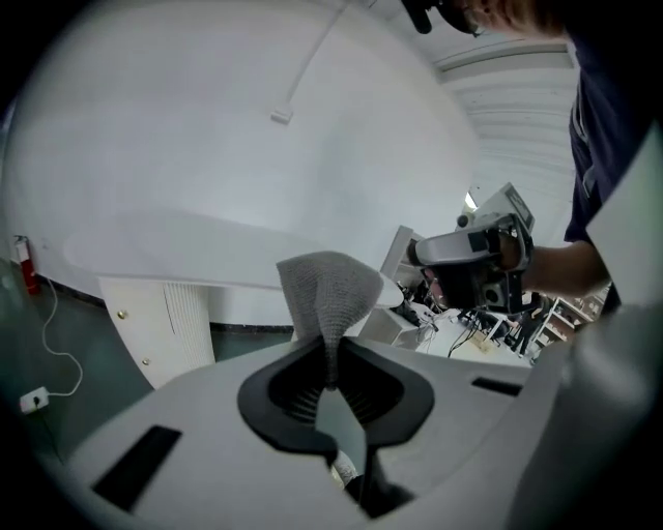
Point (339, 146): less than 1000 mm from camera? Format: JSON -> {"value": true}
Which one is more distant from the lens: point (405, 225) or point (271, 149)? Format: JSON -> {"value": "point (405, 225)"}
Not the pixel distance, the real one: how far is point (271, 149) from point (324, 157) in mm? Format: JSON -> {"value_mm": 263}
